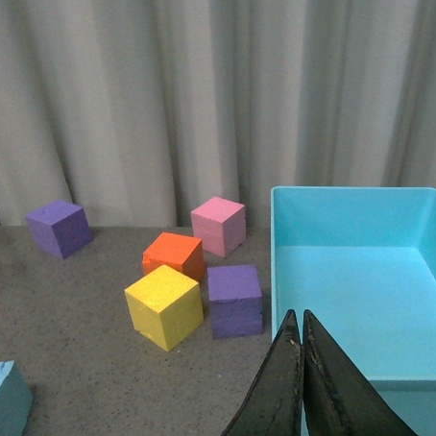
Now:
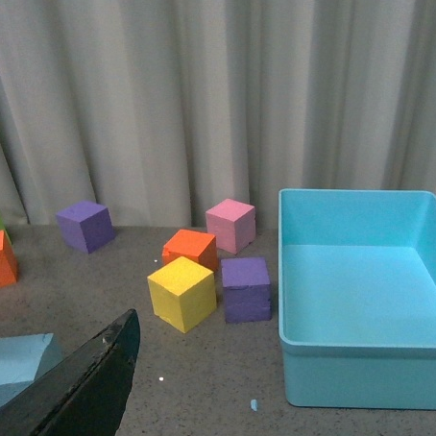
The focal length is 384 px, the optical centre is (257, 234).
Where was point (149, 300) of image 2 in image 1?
[128, 313]
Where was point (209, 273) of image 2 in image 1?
[194, 284]
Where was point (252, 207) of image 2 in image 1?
[241, 206]
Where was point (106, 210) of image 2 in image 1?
[81, 211]
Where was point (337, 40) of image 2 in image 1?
[333, 21]
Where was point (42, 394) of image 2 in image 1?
on the gripper
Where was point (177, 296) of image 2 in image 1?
[157, 312]
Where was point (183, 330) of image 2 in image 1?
[166, 348]
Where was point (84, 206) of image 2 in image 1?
[58, 207]
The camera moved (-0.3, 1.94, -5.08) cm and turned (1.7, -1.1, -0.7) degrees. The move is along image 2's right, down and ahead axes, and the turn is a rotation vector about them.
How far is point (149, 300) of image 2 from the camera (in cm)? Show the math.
Match in image 1: (128, 313)
Lens distortion: small
Without the rotation = (128, 313) rotated by (-1.7, 1.1, 0.7) degrees = (134, 323)
Parallax in y = 323 - 300 = 23 px
Pixels from centre = 323 - 234 = 89 px
Depth = (focal length · move down - pixels from centre · move ahead) / parallax = (384 · 1.94 - 89 · (-5.08)) / 23 = (744.96 - (-452.12)) / 23 = 1197.08 / 23 = 52.0 cm
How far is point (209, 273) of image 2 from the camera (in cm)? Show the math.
Match in image 1: (194, 284)
Lens distortion: small
Without the rotation = (194, 284) rotated by (-1.7, 1.1, 0.7) degrees = (201, 295)
Parallax in y = 295 - 273 = 22 px
Pixels from centre = 295 - 234 = 61 px
Depth = (focal length · move down - pixels from centre · move ahead) / parallax = (384 · 1.94 - 61 · (-5.08)) / 22 = (744.96 - (-309.88)) / 22 = 1054.84 / 22 = 47.9 cm
